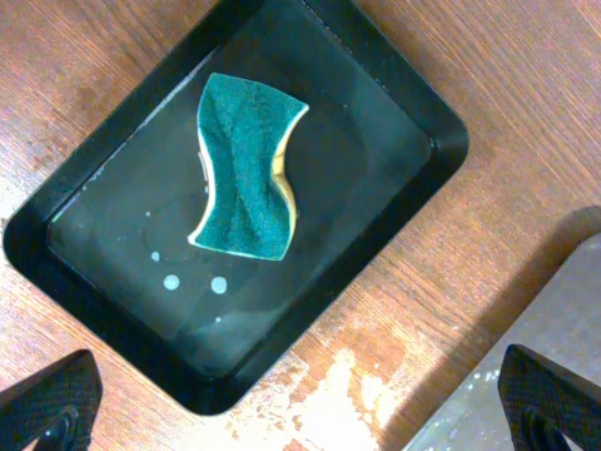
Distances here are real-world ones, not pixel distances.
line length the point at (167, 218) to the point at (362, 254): 14.5 cm.
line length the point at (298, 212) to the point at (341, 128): 7.1 cm.
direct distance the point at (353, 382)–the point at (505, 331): 13.6 cm.
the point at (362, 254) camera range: 30.3 cm.
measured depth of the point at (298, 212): 30.7 cm.
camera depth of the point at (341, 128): 30.6 cm.
